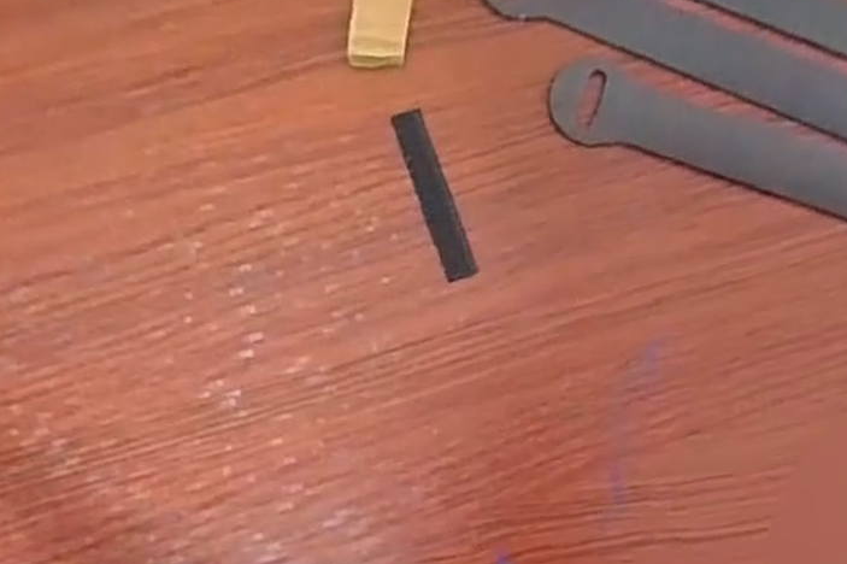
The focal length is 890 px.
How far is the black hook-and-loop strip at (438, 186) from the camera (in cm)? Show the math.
Edges: (404, 111), (464, 280)
Real span: about 5.4 cm
Span in pixels = sqrt((464 - 404)^2 + (280 - 111)^2) = 179 px
Distance = focal length * real span / span in pixels = 890 * 5.4 / 179 = 26.8 cm
